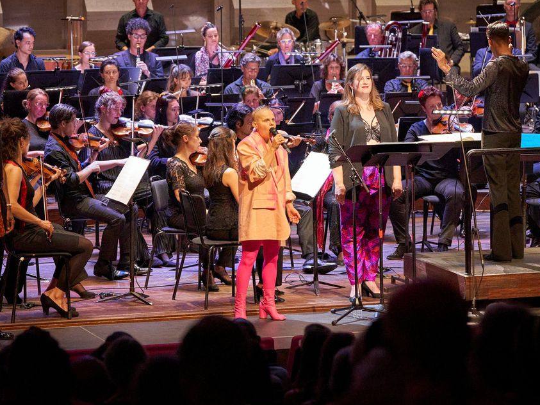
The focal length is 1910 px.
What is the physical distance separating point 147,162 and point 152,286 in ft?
4.09

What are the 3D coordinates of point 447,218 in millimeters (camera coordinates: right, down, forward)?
(1539, 136, 16550)

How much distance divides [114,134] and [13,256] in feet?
12.6

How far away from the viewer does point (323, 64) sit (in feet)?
66.1

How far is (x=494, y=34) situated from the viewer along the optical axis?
11.3 m

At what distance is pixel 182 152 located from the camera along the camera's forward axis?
46.7ft

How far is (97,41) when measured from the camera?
87.7 ft

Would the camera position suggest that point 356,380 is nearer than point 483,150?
Yes

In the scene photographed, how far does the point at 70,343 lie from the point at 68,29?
1644 cm

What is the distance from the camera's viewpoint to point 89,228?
1935 centimetres

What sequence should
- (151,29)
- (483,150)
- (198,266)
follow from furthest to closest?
(151,29)
(198,266)
(483,150)

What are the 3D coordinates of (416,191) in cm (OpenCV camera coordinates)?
(129, -10, 1684)

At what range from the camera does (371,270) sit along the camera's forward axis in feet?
41.7

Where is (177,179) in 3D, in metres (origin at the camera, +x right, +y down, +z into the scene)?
(-0.68, -0.17, 14.00)

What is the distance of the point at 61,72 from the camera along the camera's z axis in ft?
56.3

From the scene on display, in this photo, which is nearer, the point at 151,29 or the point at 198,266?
the point at 198,266

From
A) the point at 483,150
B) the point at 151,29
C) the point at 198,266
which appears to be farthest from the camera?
the point at 151,29

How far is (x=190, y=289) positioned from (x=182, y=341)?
9.12 metres

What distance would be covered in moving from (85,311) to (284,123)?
478 cm

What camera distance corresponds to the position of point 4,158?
12.0m

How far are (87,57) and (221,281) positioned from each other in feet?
19.2

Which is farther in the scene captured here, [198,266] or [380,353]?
[198,266]

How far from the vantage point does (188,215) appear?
13614 millimetres
